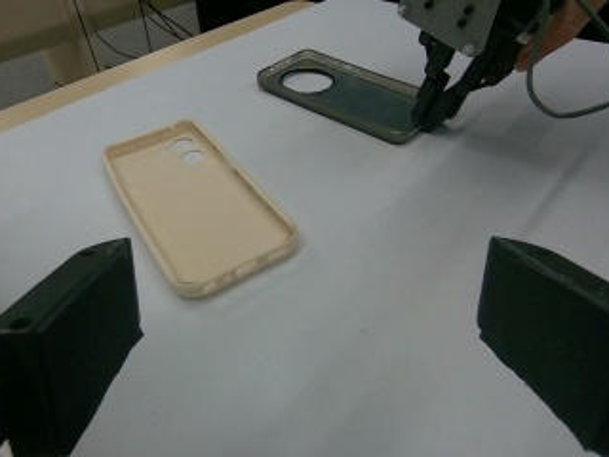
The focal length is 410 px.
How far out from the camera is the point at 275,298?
22.5cm

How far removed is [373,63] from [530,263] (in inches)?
15.85

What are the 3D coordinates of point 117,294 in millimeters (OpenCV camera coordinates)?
(-39, 14, 82)

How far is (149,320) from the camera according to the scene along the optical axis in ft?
0.699

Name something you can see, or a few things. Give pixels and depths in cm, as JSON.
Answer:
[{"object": "beige phone case", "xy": [196, 204], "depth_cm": 27.8}]

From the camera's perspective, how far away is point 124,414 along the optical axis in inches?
7.01

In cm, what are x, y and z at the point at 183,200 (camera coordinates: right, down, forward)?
(-8.4, -1.9, 28.1)

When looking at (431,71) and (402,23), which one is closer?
(431,71)

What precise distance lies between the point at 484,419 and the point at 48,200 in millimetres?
297

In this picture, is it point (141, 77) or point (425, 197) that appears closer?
point (425, 197)

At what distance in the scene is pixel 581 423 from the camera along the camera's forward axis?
7.3 centimetres

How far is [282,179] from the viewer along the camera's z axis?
300 millimetres

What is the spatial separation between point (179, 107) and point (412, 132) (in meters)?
0.210

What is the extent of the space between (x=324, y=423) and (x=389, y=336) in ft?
0.182

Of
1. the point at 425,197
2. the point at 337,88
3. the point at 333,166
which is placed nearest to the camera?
the point at 425,197

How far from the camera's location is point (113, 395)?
18.4 cm

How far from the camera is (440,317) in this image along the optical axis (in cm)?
21.9

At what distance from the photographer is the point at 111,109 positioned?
377mm
